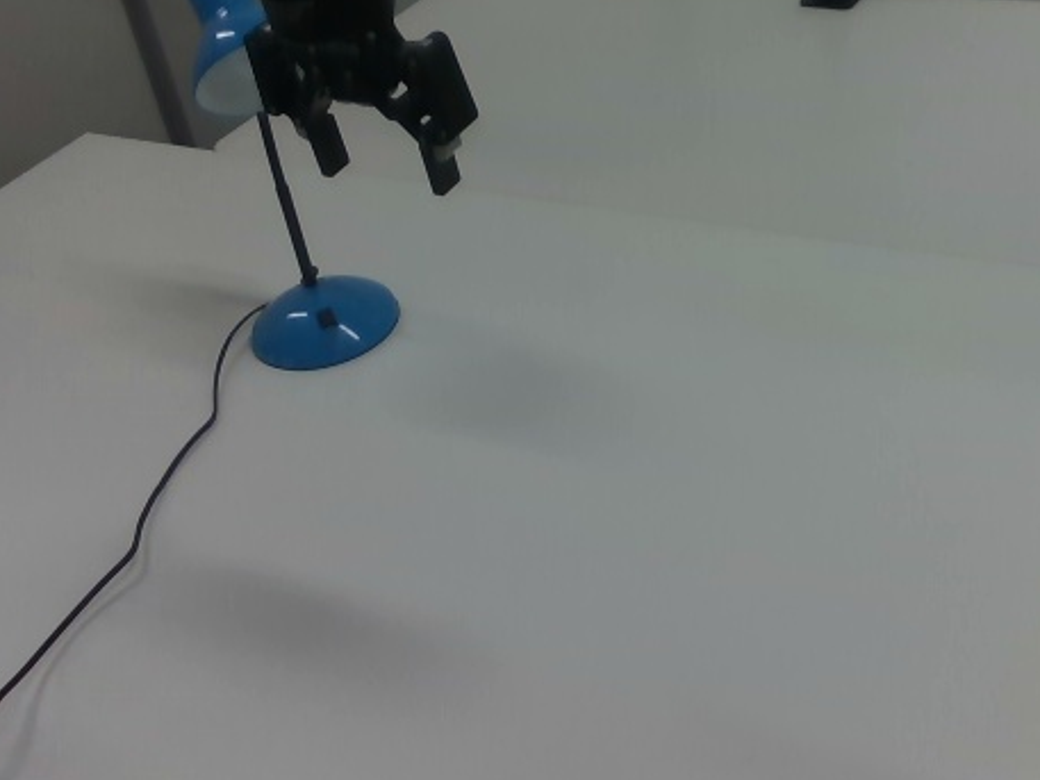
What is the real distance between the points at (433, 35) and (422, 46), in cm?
1.3
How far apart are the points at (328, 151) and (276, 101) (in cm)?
4.6
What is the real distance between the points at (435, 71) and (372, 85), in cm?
4.4
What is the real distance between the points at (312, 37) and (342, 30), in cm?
1.7
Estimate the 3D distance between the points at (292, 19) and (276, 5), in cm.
1.2
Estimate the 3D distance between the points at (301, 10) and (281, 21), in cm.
2.0
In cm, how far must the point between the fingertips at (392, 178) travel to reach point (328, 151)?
4.8
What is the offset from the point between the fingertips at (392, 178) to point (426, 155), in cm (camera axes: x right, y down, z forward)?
2.9, -1.0, -4.7
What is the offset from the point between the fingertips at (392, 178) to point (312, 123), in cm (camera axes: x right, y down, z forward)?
-5.0, -3.5, -0.5
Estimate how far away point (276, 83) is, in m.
0.87
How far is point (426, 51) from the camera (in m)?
0.80
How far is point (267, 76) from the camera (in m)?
0.87
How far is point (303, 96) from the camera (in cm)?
85.5
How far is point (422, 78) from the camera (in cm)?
80.0
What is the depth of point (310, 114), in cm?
87.1
